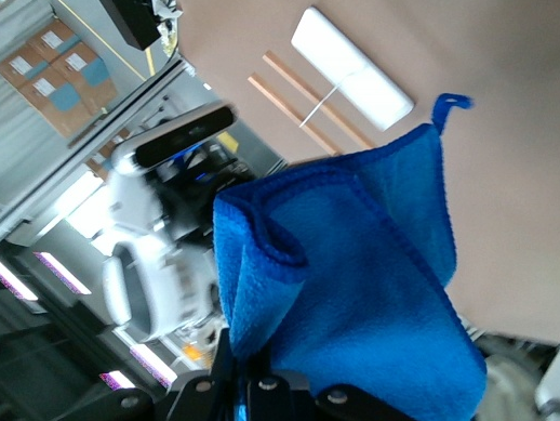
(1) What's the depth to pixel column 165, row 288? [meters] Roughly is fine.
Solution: 0.30 m.
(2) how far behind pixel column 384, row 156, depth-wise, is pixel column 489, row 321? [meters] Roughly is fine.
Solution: It's 0.89 m farther away.
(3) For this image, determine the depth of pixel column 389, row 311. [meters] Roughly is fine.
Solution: The depth is 0.17 m.
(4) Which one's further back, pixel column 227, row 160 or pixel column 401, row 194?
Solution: Pixel column 227, row 160.
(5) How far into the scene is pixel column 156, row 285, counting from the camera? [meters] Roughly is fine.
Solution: Depth: 0.29 m.
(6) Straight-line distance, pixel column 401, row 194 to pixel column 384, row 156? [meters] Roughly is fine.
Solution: ~0.02 m
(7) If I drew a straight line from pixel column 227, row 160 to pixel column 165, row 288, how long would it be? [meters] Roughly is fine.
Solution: That's roughly 0.10 m.
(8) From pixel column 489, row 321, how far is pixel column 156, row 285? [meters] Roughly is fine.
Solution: About 1.05 m, straight-line.
